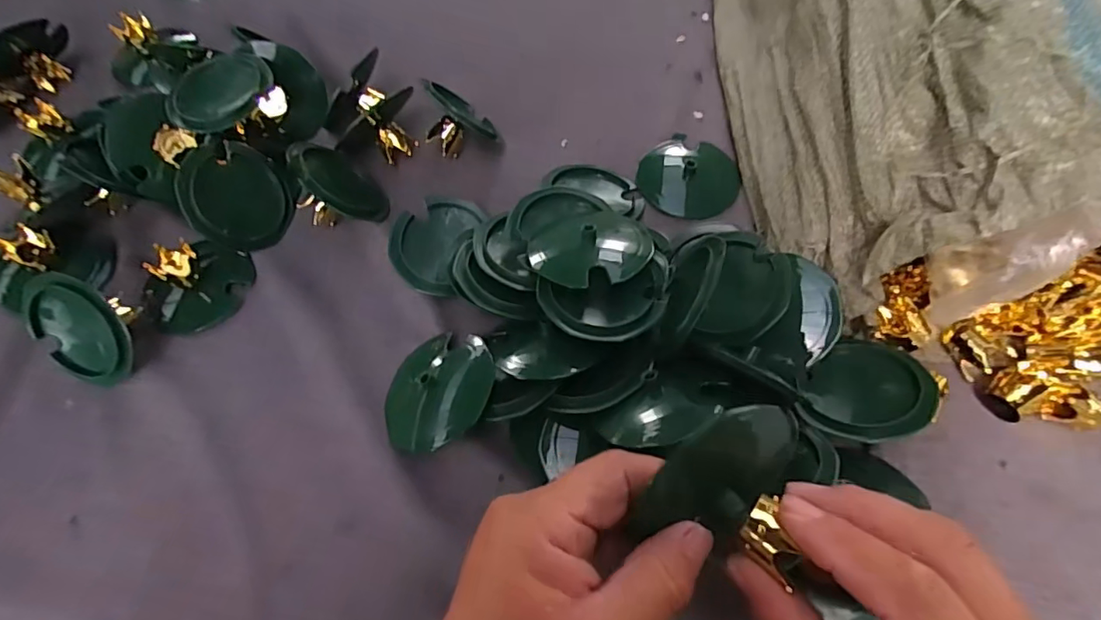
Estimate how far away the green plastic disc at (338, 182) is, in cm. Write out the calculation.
Endpoints: (289, 146), (385, 219)
Real span ~ 8.9 cm
Span in the image = sqrt((385 - 289)**2 + (219 - 146)**2) = 121 px
Focal length ~ 540 px
Depth = focal length * real span / span in the image = 540 * 8.9 / 121 = 39.7 cm
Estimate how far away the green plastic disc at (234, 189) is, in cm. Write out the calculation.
Endpoints: (175, 197), (291, 197)
Real span ~ 8.4 cm
Span in the image = 291 - 175 = 116 px
Depth = focal length * real span / span in the image = 540 * 8.4 / 116 = 39.1 cm
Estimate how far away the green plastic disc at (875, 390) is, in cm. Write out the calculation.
Endpoints: (794, 405), (939, 405)
Real span ~ 8.3 cm
Span in the image = 939 - 794 = 145 px
Depth = focal length * real span / span in the image = 540 * 8.3 / 145 = 30.9 cm
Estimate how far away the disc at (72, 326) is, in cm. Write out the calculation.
Endpoints: (34, 276), (124, 378)
Real span ~ 8.7 cm
Span in the image = sqrt((124 - 34)**2 + (378 - 276)**2) = 136 px
Depth = focal length * real span / span in the image = 540 * 8.7 / 136 = 34.5 cm
